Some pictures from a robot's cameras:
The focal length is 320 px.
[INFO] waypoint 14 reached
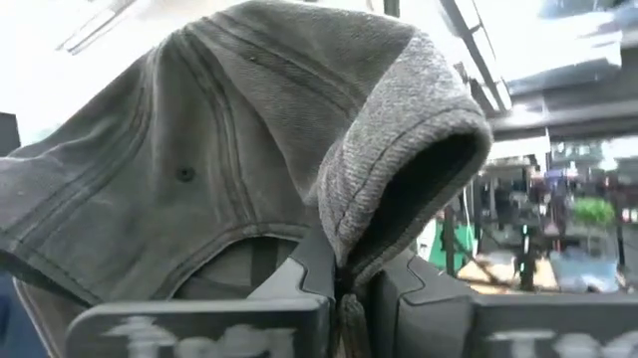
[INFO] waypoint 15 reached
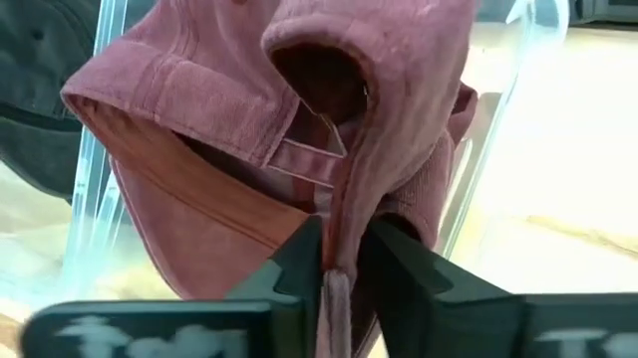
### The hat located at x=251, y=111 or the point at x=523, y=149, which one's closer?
The hat located at x=251, y=111

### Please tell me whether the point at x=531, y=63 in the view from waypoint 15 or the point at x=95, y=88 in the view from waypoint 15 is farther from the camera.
The point at x=531, y=63 in the view from waypoint 15

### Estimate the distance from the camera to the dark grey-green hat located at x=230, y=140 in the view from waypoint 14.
0.15 m

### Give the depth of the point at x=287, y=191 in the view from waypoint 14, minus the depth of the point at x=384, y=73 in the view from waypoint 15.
0.07 m

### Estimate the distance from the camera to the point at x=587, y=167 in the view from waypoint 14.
3.83 m

